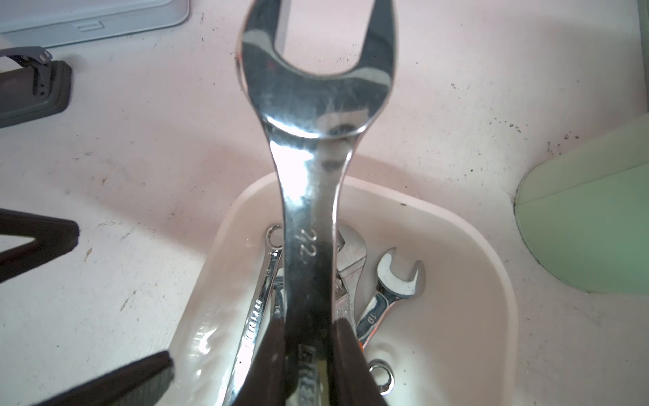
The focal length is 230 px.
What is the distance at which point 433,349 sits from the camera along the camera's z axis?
0.550 ft

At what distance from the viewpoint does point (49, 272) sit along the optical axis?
0.627 feet

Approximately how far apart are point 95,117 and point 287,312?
28.5 cm

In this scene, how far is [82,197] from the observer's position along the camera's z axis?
0.679 ft

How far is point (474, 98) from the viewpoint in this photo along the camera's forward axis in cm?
22.5

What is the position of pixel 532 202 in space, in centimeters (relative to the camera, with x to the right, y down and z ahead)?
(16.7, 0.0, 17.3)

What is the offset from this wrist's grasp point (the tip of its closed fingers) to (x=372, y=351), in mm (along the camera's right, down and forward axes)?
(43, 52, 73)

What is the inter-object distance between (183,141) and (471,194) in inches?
10.65

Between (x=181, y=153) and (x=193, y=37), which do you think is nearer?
(x=181, y=153)

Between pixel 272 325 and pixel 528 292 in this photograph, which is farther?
pixel 528 292

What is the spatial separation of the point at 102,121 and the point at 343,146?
0.277 meters

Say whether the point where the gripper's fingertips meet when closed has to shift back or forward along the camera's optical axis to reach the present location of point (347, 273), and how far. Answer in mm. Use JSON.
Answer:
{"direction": "forward", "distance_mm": 87}

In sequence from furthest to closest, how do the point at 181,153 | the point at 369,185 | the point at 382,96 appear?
1. the point at 181,153
2. the point at 369,185
3. the point at 382,96

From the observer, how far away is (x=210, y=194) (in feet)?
0.673

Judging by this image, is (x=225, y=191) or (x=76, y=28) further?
(x=76, y=28)

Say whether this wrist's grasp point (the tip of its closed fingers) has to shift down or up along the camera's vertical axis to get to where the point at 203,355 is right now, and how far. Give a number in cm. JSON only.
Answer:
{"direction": "down", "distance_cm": 5.5}

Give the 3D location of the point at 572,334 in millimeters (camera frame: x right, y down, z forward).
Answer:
(195, 92, 171)

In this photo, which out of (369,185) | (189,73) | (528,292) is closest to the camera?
(369,185)

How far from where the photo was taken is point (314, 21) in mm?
255

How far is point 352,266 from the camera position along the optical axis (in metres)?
0.184

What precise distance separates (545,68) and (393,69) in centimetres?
28.3

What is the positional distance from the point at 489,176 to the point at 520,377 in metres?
0.145

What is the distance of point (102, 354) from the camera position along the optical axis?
17.5cm

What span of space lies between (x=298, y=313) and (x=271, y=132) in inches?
2.23

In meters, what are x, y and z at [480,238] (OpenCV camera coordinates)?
(0.092, 0.018, 0.125)

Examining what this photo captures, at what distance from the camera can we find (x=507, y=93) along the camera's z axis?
225 millimetres

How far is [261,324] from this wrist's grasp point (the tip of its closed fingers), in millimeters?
97
